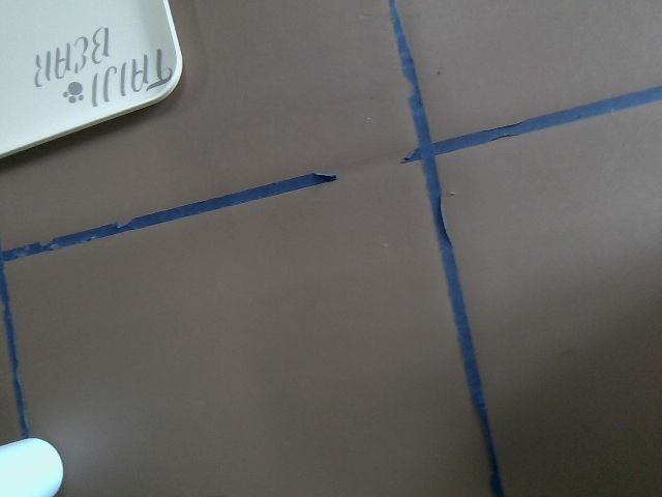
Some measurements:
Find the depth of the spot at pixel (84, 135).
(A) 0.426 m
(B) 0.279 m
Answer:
(A) 0.426 m
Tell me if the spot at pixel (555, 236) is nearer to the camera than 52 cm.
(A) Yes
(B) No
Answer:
(A) Yes
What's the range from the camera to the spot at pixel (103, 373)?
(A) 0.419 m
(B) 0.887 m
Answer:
(A) 0.419 m
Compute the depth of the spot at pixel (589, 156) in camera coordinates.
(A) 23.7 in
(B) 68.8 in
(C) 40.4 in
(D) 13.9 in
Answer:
(D) 13.9 in
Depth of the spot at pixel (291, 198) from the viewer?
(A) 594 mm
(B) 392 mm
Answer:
(B) 392 mm
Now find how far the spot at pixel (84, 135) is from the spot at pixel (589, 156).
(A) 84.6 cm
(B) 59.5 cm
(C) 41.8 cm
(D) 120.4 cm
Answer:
(C) 41.8 cm
